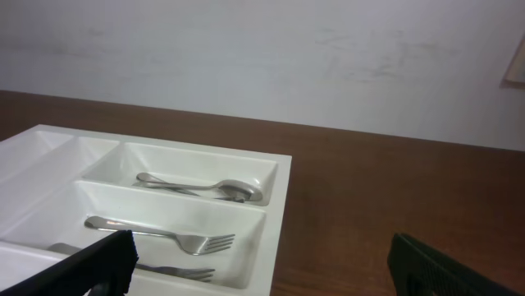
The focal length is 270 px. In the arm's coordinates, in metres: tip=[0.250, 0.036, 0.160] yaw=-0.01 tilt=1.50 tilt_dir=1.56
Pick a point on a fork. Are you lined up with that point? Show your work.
Fork: at (195, 245)
Spot straight below the gripper: below the picture
Offset right in the picture ≈ -0.067 m
Offset up in the picture ≈ 0.143 m
Picture right, in the arm's axes = (cos(yaw), sin(yaw)) = (cos(-0.01), sin(-0.01)) = (1.000, -0.010)
Picture up, in the arm's axes = (-sin(yaw), cos(yaw)) = (0.010, 1.000)
Move = offset right × picture right + offset up × picture up = -0.067 × (1.000, -0.010) + 0.143 × (0.010, 1.000) = (-0.066, 0.144) m
New position = tip + move = (0.250, 0.036) + (-0.066, 0.144) = (0.184, 0.180) m
Length of the move = √((-0.066)² + 0.144²) = 0.158 m
Lined up (within 0.02 m)? 0.158 ≥ 0.02, so no
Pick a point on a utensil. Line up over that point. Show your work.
Utensil: at (199, 275)
Spot straight below the gripper: below the picture
Offset right in the picture ≈ -0.055 m
Offset up in the picture ≈ 0.108 m
Picture right, in the arm's axes = (cos(yaw), sin(yaw)) = (cos(-0.01), sin(-0.01)) = (1.000, -0.010)
Picture up, in the arm's axes = (-sin(yaw), cos(yaw)) = (0.010, 1.000)
Move = offset right × picture right + offset up × picture up = -0.055 × (1.000, -0.010) + 0.108 × (0.010, 1.000) = (-0.054, 0.109) m
New position = tip + move = (0.250, 0.036) + (-0.054, 0.109) = (0.196, 0.145) m
Length of the move = √((-0.054)² + 0.109²) = 0.122 m
Lined up already (within 0.02 m)? 0.122 ≥ 0.02, so no
